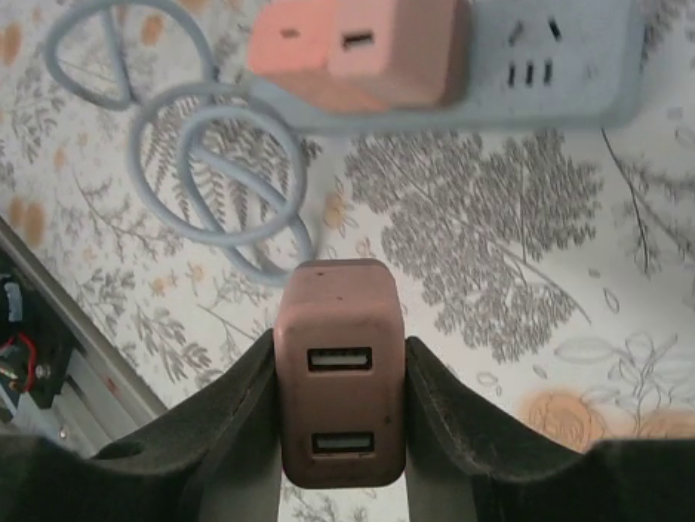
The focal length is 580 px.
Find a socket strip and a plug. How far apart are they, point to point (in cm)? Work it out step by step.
Socket strip: at (553, 51), depth ≈ 19.2 cm
Plug: at (340, 325), depth ≈ 11.1 cm
Gap in the image plane ≈ 10.8 cm
Depth gap = 19.2 − 11.1 = 8.1 cm
Distance = √(gap in the image plane² + depth gap²) = √(10.8² + 8.1²) = 13.5 cm
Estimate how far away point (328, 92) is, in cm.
21.7
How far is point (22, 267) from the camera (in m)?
0.51
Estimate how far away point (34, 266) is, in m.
0.50
